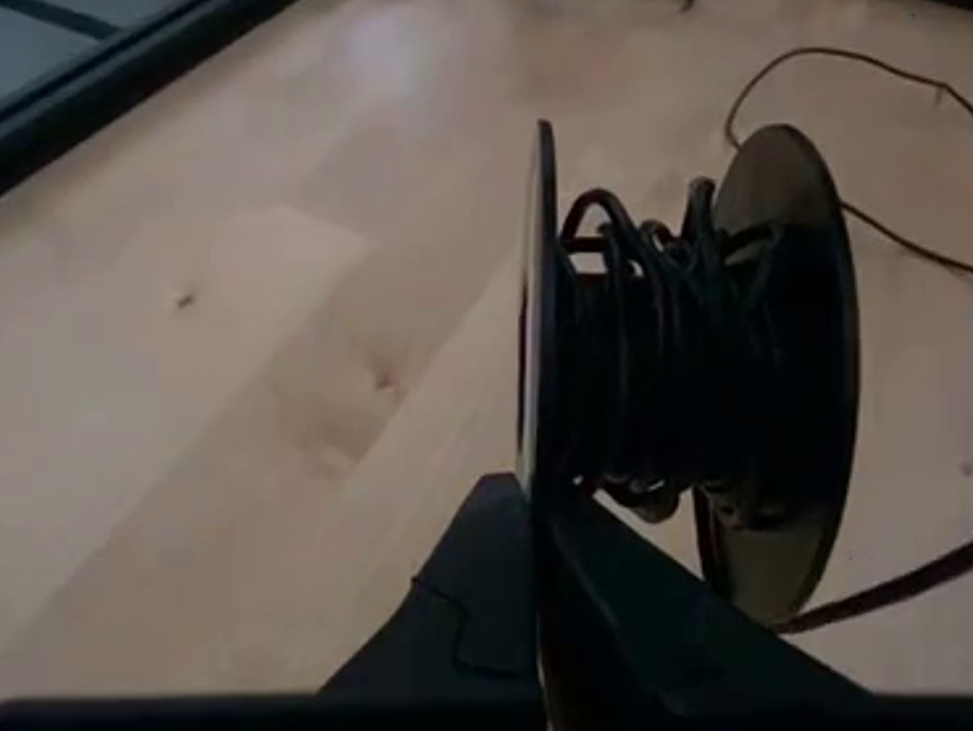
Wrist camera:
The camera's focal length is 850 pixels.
Prompt: how far left-right is the small black spool seen at x=690, y=361 relative to the hand
Response: 0.020 meters right

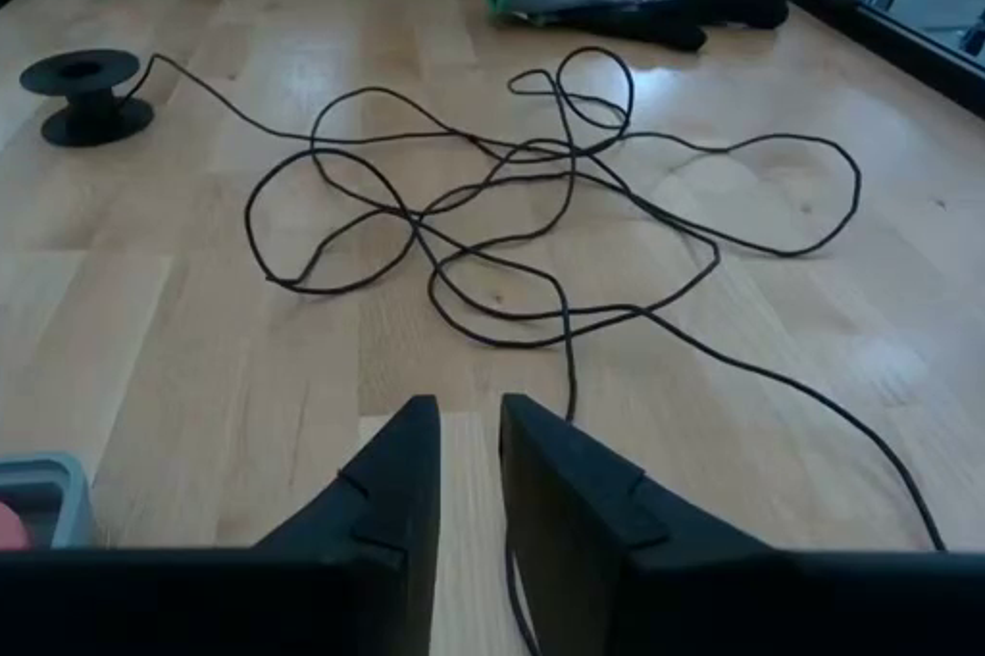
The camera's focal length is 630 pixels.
Prompt: how far left-right is the disc relative to the hand
Response: 0.202 meters left

